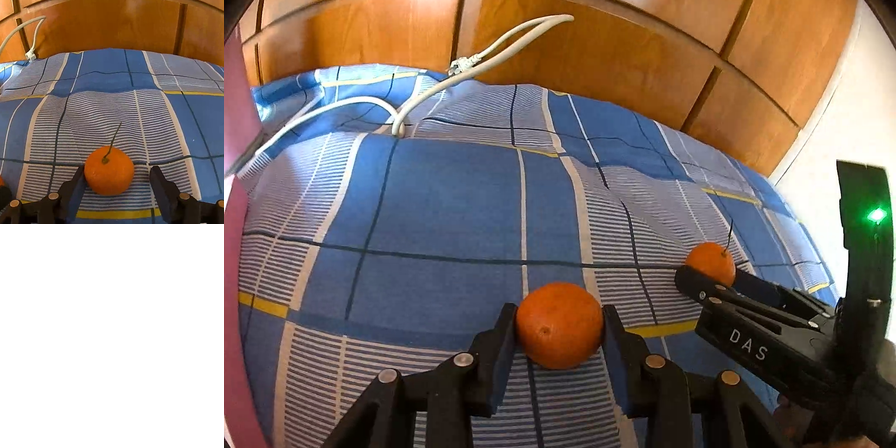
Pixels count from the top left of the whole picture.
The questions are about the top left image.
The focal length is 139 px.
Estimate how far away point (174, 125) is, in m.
0.148
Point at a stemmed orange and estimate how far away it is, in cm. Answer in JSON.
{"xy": [109, 172], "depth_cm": 9.3}
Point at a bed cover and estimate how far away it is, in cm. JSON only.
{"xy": [200, 114], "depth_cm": 16.1}
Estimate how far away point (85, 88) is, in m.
0.190
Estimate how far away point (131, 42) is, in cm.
27.4
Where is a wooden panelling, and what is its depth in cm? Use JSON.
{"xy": [110, 23], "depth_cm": 23.7}
